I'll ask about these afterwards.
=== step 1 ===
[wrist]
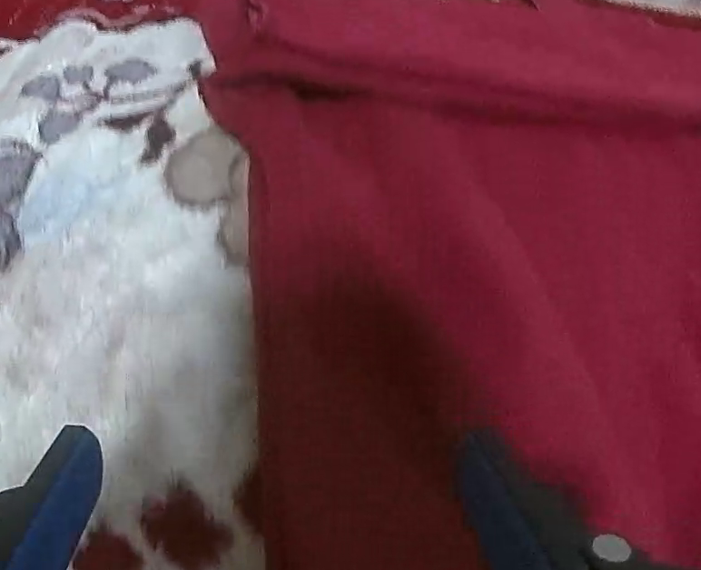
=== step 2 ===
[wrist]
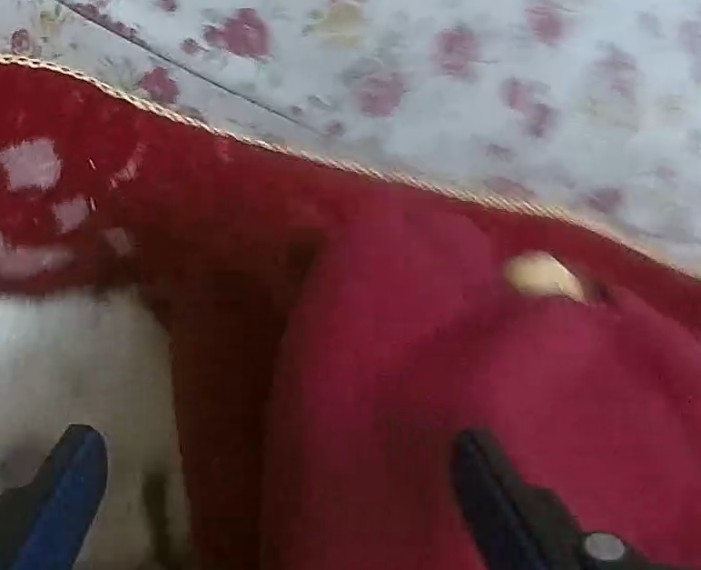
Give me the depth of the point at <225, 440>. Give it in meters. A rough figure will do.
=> 0.17
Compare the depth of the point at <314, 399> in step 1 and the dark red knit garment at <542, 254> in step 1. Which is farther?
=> dark red knit garment at <542, 254> in step 1
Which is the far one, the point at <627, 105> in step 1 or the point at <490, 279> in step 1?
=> point at <627, 105> in step 1
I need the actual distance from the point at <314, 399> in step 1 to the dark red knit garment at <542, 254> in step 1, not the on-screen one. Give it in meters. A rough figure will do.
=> 0.10
